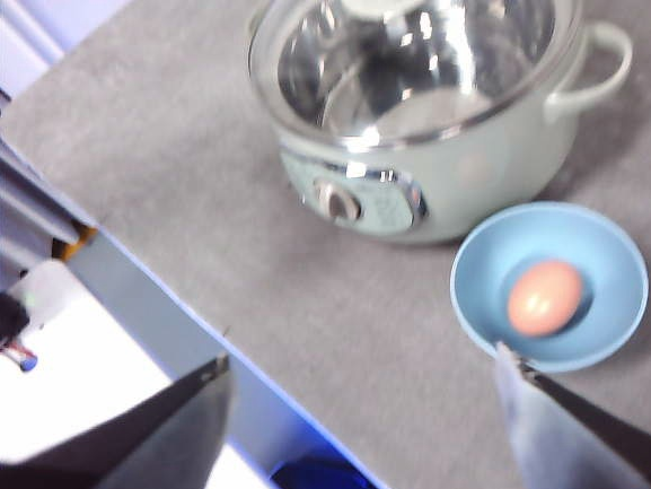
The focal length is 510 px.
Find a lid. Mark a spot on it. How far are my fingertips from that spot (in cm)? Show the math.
Where the fingertips would meet: pixel (368, 367), depth ≈ 13.4 cm
Lid: pixel (353, 73), depth ≈ 47.5 cm
Forward = object depth − fingertip depth = 47.5 − 13.4 = 34.1 cm
Right of the fingertips ≈ -1.4 cm
Down from the fingertips ≈ -20.8 cm
Distance = √(forward² + right² + down²) = √(34.1² + (-1.4)² + (-20.8)²) = 40.0 cm
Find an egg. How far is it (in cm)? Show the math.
Location: (544, 299)
Edges: (515, 329), (574, 269)
Size in pixels = √((574 − 515)² + (329 − 269)²) = 84 px
Physical size ≈ 5.8 cm
Distance from the camera = focal length × physical size / size in pixels = 510 × 5.8 / 84 = 35.2 cm
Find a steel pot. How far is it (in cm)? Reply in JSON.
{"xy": [423, 115], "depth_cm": 48.7}
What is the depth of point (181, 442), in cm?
10.0
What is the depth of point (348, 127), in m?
0.472
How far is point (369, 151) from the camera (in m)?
0.325
